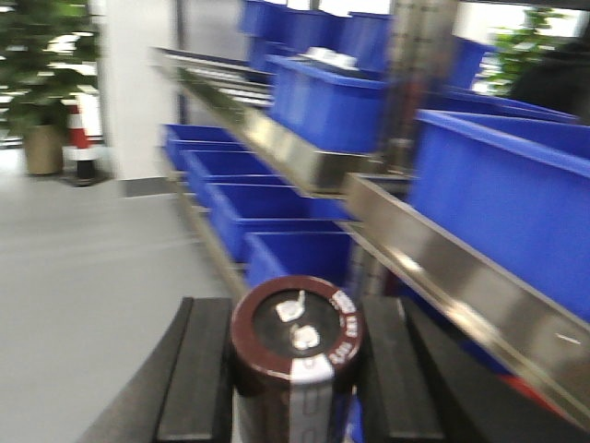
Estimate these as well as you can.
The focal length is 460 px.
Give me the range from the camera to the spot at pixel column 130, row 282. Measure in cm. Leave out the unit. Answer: 201.5
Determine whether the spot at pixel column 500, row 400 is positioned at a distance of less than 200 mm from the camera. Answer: yep
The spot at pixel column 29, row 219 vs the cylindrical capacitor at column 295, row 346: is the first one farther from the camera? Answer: yep
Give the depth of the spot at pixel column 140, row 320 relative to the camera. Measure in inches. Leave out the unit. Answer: 70.6
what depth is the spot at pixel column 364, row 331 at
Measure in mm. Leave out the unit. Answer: 102
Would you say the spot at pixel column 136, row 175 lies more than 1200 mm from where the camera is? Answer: yep
